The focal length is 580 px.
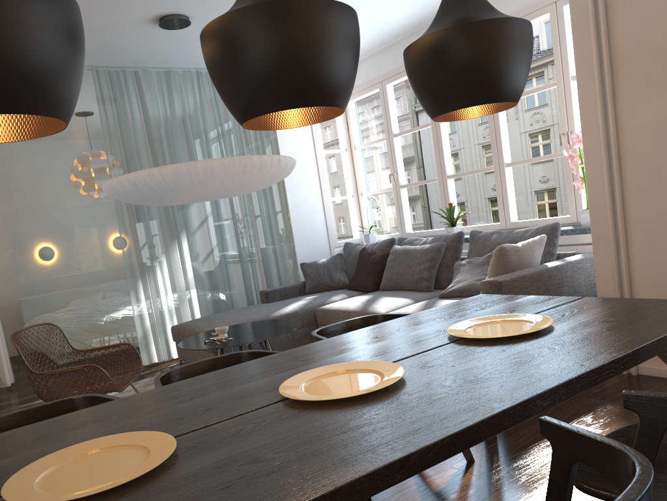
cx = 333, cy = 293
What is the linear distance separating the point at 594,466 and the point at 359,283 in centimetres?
440

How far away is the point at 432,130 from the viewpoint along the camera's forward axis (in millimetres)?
5548

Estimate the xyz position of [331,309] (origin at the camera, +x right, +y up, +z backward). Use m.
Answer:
(-0.01, -0.13, -4.85)

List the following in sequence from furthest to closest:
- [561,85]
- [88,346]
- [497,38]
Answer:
[88,346]
[561,85]
[497,38]

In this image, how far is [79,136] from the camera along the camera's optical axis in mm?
5033

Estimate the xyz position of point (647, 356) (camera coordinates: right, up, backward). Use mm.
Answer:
(853, -170, -1562)

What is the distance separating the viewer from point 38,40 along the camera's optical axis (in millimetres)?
1032

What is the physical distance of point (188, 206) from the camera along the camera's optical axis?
5.59 metres

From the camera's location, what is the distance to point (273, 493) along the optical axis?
3.33 feet

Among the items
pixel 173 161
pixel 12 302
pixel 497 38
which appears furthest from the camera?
pixel 173 161

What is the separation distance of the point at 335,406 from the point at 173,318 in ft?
14.4

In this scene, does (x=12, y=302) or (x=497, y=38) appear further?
(x=12, y=302)

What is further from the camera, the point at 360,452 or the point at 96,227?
the point at 96,227

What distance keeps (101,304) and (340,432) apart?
4.44 metres

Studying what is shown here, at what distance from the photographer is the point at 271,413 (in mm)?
1460

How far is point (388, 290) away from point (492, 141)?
5.15 ft

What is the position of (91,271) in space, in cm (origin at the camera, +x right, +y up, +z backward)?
(-215, 20, -511)

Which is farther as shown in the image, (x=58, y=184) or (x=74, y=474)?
(x=58, y=184)

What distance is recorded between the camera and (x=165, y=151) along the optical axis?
5455 millimetres

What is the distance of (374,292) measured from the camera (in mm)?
5210

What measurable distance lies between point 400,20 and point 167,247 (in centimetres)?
298

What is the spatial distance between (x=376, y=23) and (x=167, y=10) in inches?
74.2

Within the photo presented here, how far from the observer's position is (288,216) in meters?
6.22
